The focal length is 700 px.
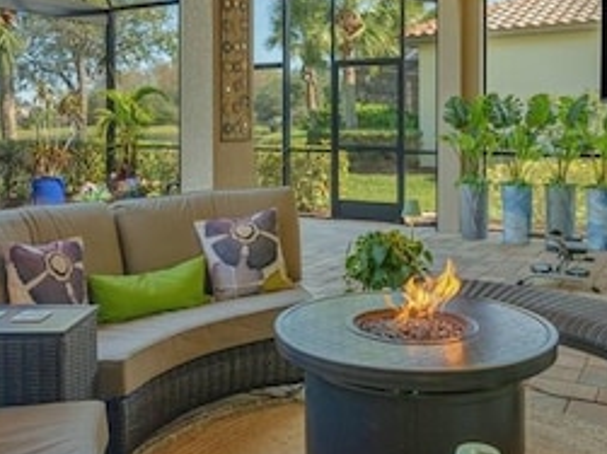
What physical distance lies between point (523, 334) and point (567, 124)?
5510 mm

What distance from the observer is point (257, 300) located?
3.52m

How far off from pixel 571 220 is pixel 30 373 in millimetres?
6663

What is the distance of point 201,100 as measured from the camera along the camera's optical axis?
14.4ft

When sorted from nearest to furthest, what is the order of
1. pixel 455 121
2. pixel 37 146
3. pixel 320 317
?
1. pixel 320 317
2. pixel 37 146
3. pixel 455 121

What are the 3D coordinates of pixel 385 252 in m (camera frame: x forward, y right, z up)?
(3.04, 0.35, -0.10)

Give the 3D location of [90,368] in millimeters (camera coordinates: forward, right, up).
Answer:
(2523, -764, -494)

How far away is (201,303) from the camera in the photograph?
347 cm

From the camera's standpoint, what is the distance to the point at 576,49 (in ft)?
26.5

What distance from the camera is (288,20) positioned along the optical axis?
27.8 feet

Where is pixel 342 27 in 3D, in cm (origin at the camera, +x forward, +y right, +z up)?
(863, 48, 255)

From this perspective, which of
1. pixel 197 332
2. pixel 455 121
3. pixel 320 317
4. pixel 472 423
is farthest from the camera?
pixel 455 121

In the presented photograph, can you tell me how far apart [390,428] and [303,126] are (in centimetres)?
703

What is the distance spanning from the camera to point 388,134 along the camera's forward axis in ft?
28.7

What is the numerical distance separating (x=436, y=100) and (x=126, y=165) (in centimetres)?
403

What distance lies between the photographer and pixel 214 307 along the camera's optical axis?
3.39 m

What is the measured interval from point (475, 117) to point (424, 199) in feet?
4.48

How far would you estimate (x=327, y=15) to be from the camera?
859 centimetres

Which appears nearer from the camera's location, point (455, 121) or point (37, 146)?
point (37, 146)

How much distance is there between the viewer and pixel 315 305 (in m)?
2.81

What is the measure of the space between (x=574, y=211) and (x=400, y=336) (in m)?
5.97

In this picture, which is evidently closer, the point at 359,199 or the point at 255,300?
the point at 255,300

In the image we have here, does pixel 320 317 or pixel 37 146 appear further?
pixel 37 146
